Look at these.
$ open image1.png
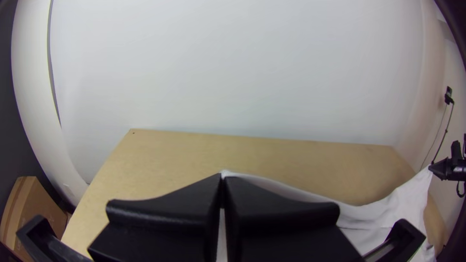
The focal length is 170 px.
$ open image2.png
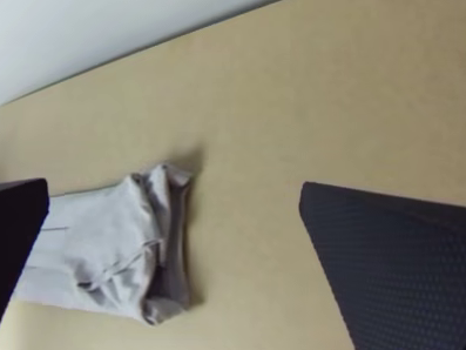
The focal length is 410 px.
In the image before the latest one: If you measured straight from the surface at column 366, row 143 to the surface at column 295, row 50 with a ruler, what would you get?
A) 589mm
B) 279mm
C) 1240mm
A) 589mm
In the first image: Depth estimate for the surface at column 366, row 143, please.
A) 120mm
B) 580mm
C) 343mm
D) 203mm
B) 580mm
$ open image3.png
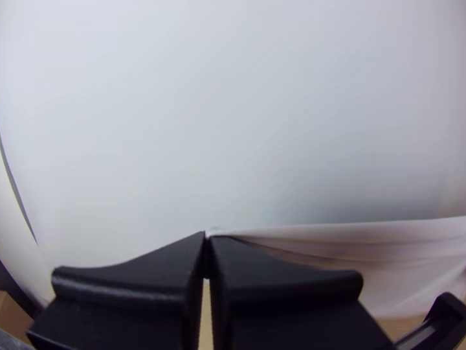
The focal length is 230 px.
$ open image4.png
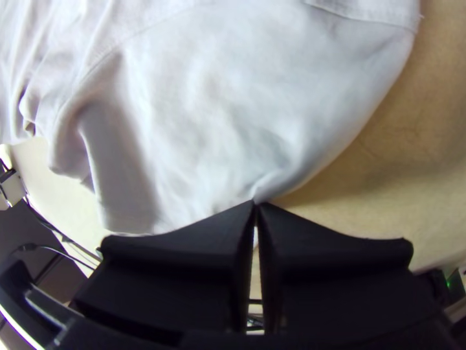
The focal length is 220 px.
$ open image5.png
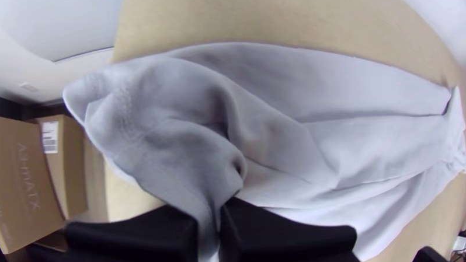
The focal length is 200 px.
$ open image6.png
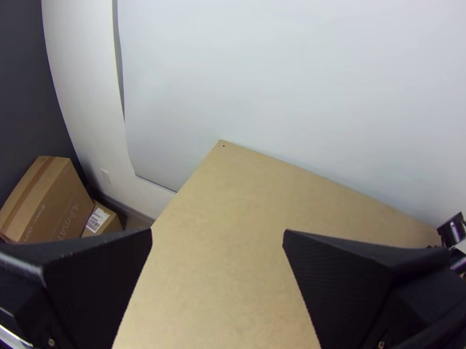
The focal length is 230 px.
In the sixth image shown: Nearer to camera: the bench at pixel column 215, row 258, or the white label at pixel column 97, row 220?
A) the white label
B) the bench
B) the bench
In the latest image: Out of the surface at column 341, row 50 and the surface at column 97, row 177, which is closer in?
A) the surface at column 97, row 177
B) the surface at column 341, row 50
B) the surface at column 341, row 50
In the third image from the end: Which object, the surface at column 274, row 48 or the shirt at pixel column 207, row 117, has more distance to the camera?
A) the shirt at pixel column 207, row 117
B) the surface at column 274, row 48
A) the shirt at pixel column 207, row 117
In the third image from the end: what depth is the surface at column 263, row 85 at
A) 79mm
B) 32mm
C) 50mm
A) 79mm
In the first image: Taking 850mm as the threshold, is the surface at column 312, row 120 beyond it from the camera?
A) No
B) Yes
A) No
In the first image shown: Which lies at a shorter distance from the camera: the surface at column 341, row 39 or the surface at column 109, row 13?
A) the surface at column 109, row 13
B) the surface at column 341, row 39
A) the surface at column 109, row 13
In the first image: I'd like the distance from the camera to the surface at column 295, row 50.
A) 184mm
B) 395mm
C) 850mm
B) 395mm
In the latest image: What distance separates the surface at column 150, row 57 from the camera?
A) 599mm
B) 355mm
A) 599mm
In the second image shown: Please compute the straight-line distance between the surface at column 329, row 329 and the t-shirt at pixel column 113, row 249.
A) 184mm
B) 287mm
B) 287mm
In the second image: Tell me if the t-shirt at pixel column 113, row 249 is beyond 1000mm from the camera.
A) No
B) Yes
A) No
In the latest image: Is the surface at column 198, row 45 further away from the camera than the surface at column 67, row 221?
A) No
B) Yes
A) No
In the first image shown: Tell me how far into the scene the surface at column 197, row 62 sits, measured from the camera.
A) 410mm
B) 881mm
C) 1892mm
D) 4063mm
A) 410mm
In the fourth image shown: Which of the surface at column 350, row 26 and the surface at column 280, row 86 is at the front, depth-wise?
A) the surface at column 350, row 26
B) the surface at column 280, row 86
A) the surface at column 350, row 26
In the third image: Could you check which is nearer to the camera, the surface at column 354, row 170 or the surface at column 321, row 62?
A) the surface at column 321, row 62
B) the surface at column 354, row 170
A) the surface at column 321, row 62
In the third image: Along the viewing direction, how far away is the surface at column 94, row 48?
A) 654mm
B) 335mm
B) 335mm
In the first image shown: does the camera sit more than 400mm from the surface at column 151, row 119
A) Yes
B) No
A) Yes
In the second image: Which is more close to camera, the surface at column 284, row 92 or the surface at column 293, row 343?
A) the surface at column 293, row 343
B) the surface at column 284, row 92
A) the surface at column 293, row 343
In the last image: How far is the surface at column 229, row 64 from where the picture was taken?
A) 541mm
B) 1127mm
A) 541mm
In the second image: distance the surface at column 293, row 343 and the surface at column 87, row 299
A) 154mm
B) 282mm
B) 282mm
